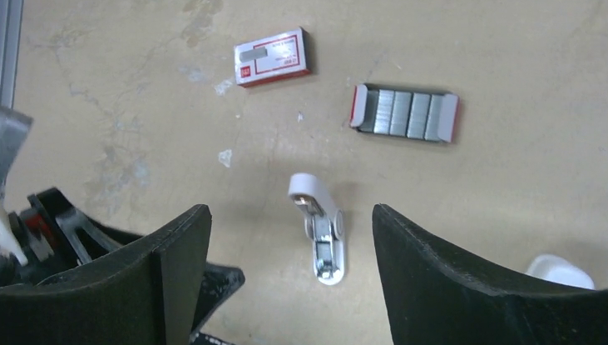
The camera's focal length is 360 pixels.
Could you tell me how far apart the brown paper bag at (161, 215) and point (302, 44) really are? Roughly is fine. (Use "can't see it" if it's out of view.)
can't see it

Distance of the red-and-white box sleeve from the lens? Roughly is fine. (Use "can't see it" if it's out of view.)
32 cm

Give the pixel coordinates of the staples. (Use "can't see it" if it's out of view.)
(405, 112)

